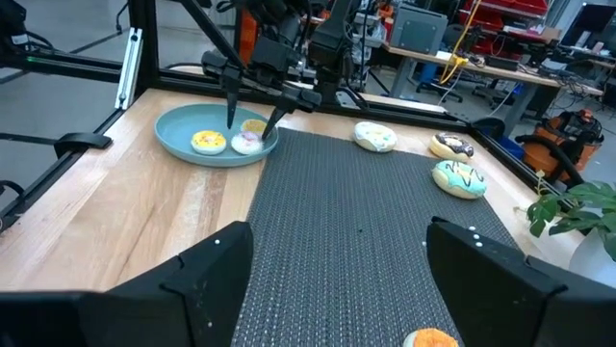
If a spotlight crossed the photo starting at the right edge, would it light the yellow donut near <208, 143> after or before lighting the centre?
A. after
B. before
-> A
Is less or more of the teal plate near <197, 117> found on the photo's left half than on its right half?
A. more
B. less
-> A
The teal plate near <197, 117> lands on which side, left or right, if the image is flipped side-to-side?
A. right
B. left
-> A
